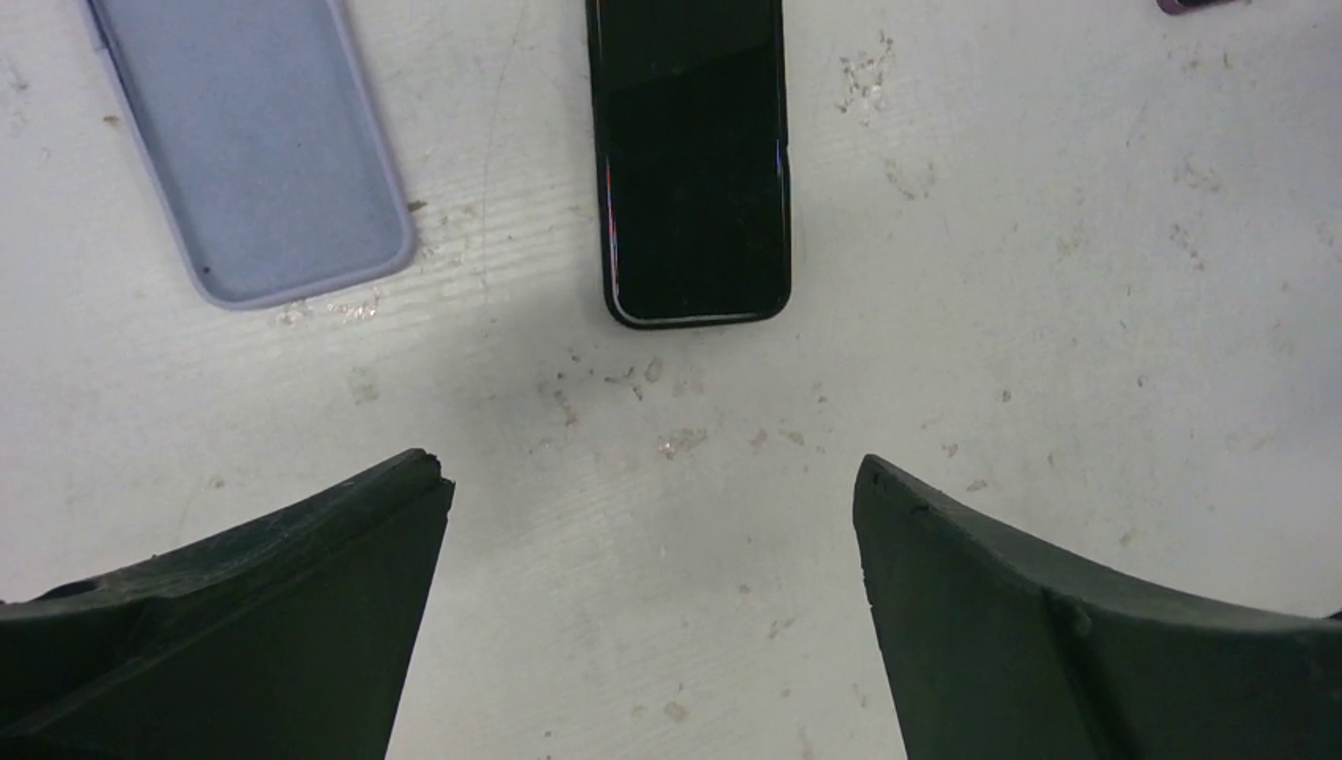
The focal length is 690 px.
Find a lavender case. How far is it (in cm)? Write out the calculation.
Position in the image: (235, 70)
Opposite edges: (149, 164), (367, 94)
Size in pixels = √((367 − 149)² + (164 − 94)²) = 229 px
Real size ≈ 7.7 cm
Distance = focal length × real size ÷ size in pixels = 690 × 7.7 ÷ 229 = 23.2 cm
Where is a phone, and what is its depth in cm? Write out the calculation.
Position in the image: (687, 54)
Opposite edges: (597, 165), (787, 157)
Size in pixels = √((787 − 597)² + (165 − 157)²) = 190 px
Real size ≈ 7.5 cm
Distance = focal length × real size ÷ size in pixels = 690 × 7.5 ÷ 190 = 27.2 cm
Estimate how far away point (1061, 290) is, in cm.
32.0
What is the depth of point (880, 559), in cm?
12.8
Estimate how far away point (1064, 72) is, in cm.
30.5
